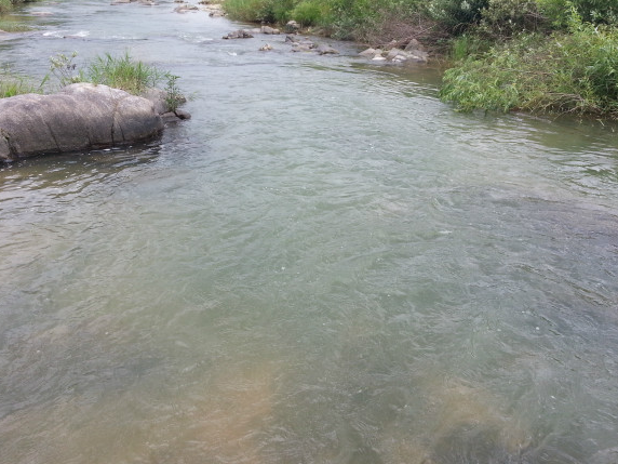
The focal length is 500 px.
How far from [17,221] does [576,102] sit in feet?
35.0

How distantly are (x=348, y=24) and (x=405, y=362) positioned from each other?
66.0 feet

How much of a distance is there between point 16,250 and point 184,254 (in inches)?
66.7

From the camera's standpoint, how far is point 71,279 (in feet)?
15.2

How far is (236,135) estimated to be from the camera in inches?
348

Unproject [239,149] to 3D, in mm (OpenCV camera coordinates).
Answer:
(-1146, -1349, 8190)

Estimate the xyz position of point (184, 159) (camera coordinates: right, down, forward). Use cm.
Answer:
(-195, -113, 779)

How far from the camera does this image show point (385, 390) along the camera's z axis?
351 cm

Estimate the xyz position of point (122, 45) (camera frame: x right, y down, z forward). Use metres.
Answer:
(-6.42, -6.40, 17.14)

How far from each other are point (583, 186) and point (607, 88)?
15.2ft

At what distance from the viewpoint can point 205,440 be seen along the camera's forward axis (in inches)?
121

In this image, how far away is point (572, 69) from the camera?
429 inches

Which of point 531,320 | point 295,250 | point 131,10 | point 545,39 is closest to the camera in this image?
point 531,320

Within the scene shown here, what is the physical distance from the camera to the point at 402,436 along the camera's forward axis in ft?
10.4

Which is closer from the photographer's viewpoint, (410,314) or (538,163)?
(410,314)

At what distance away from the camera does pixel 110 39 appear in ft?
60.5

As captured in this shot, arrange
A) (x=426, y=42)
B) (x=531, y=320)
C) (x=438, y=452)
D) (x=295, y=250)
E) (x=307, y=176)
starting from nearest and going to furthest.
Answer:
(x=438, y=452) < (x=531, y=320) < (x=295, y=250) < (x=307, y=176) < (x=426, y=42)

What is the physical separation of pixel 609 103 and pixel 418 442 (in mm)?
9990

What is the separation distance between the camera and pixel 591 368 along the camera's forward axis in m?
3.75

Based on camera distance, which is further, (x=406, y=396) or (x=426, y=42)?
(x=426, y=42)

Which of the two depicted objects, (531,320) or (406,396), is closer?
(406,396)

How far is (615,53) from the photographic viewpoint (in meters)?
10.3

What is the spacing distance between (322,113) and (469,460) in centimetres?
828
